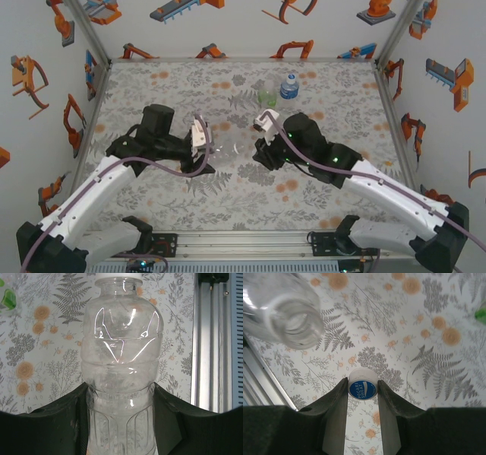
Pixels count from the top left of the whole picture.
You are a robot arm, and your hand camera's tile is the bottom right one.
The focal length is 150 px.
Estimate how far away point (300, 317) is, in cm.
9.4
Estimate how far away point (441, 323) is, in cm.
33.3
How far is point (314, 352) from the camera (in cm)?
34.5
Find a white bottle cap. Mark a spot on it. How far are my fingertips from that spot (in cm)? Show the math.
Where the fingertips would meet: pixel (363, 382), depth ≈ 14.9 cm
White bottle cap: pixel (362, 388), depth ≈ 13.7 cm
Ahead = object depth - fingertip depth = 13.7 - 14.9 = -1.2 cm
Right of the fingertips ≈ -0.1 cm
Down from the fingertips ≈ 0.4 cm
Total distance = sqrt(ahead^2 + right^2 + down^2) = sqrt((-1.2)^2 + (-0.1)^2 + 0.4^2) = 1.3 cm
